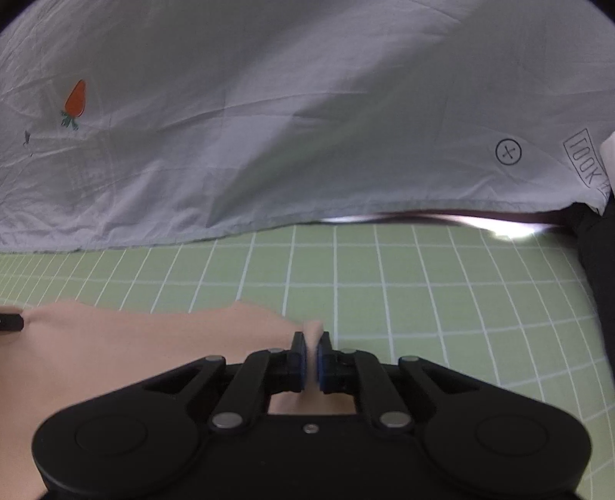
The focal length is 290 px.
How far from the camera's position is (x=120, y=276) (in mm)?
246

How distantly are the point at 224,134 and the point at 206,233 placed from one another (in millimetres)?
102

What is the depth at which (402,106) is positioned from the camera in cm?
19.2

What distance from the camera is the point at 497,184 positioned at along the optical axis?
0.758ft

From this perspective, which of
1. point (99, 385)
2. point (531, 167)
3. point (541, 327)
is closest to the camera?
point (99, 385)

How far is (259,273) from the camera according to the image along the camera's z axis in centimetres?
24.1

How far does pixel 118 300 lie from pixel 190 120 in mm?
183

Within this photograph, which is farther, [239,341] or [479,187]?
[479,187]

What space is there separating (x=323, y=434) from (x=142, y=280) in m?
0.254

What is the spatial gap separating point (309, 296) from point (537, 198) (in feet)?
0.802

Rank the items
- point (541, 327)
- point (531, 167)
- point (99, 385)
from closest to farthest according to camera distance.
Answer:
point (99, 385) < point (541, 327) < point (531, 167)

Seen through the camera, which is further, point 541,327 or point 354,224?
point 354,224

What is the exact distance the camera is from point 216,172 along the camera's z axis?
0.809 feet

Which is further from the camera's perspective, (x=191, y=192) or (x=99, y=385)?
(x=191, y=192)

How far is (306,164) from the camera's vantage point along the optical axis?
23.8cm

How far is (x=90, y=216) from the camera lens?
29.3 centimetres

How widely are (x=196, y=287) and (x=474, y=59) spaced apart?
0.977ft

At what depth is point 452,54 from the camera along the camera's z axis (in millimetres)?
150

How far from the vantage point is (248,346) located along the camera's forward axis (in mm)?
166

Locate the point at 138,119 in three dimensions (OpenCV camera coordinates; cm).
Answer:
(-17.5, -14.6, 22.0)

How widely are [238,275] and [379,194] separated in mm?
149

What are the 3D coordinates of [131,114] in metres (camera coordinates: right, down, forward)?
(-0.183, -0.151, 0.215)

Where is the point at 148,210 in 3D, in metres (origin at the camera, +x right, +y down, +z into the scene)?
(-0.184, -0.061, 0.279)
